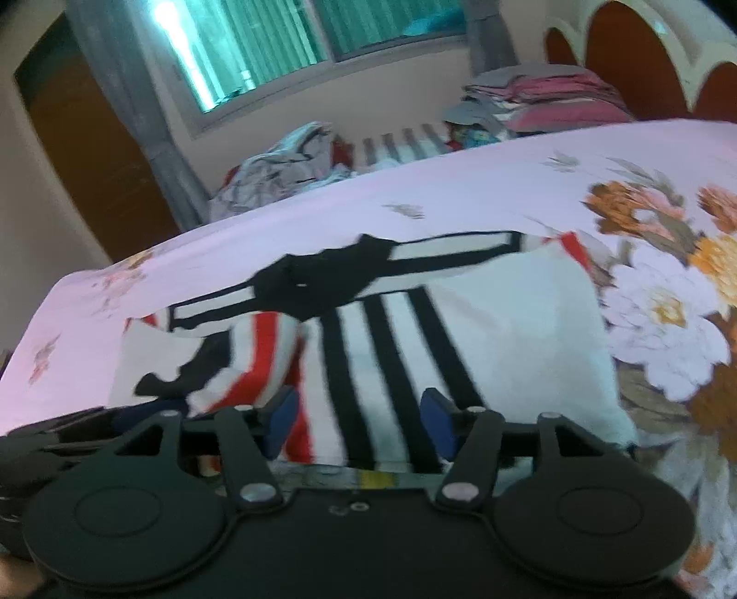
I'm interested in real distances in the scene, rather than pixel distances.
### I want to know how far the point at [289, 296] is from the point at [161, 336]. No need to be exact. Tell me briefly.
The distance is about 7 inches.

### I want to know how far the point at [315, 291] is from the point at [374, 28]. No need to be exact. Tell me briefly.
The distance is about 76 inches.

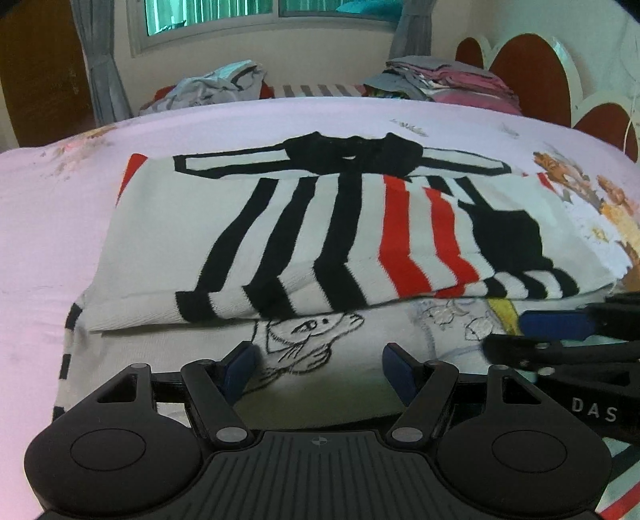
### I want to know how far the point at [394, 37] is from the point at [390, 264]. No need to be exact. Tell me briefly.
The distance is about 76 inches.

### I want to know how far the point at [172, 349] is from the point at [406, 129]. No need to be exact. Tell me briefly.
The distance is about 15 inches.

